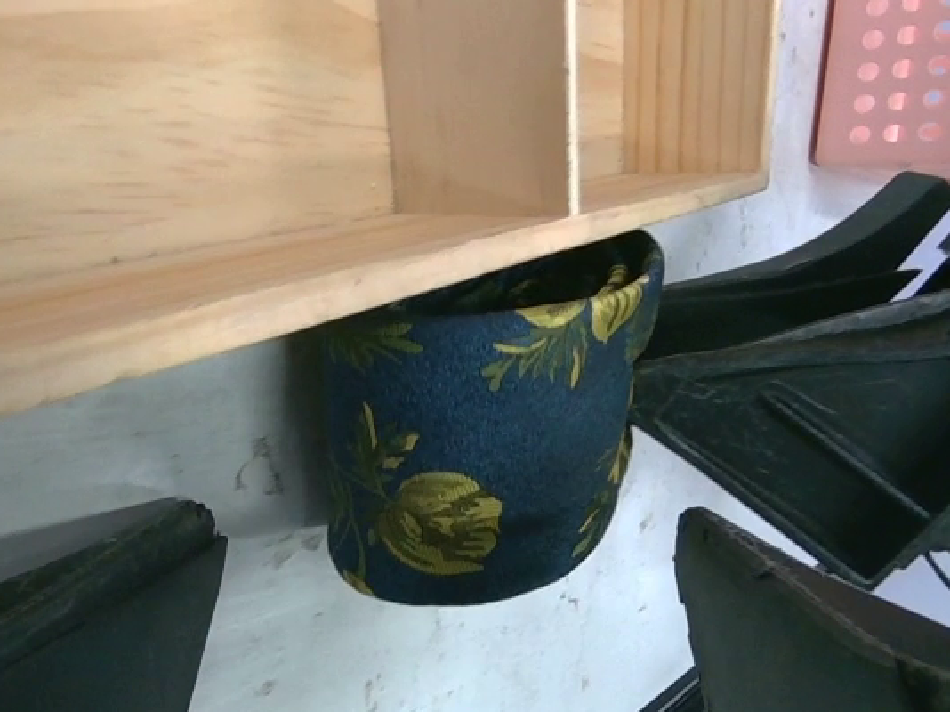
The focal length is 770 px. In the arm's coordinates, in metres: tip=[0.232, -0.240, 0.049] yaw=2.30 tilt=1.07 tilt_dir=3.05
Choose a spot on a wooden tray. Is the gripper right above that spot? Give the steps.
Wooden tray: pixel (66, 189)
Spot straight below the gripper: (442, 518)
Gap right in the image ≈ -0.048 m
Gap up in the image ≈ 0.060 m
Image right, in the arm's axes = (cos(yaw), sin(yaw)) = (cos(2.30), sin(2.30)) = (-0.666, 0.746)
Image up, in the arm's axes = (-sin(yaw), cos(yaw)) = (-0.746, -0.666)
Move = gap right · image right + gap up · image up = -0.048 · (-0.666, 0.746) + 0.060 · (-0.746, -0.666) = (-0.013, -0.076) m
Goal = tip + move = (0.232, -0.240) + (-0.013, -0.076) = (0.219, -0.316) m
Distance to move = √((-0.013)² + (-0.076)²) = 0.077 m
Lined up (within 0.02 m)? 0.077 ≥ 0.02, so no
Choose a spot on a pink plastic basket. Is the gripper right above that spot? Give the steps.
Pink plastic basket: pixel (936, 57)
Spot straight below the gripper: (442, 518)
Gap right in the image ≈ 0.338 m
Gap up in the image ≈ 0.139 m
Image right, in the arm's axes = (cos(yaw), sin(yaw)) = (cos(2.30), sin(2.30)) = (-0.666, 0.746)
Image up, in the arm's axes = (-sin(yaw), cos(yaw)) = (-0.746, -0.666)
Move = gap right · image right + gap up · image up = 0.338 · (-0.666, 0.746) + 0.139 · (-0.746, -0.666) = (-0.329, 0.160) m
Goal = tip + move = (0.232, -0.240) + (-0.329, 0.160) = (-0.097, -0.080) m
Distance to move = √((-0.329)² + 0.160²) = 0.366 m
Lined up (within 0.02 m)? 0.366 ≥ 0.02, so no
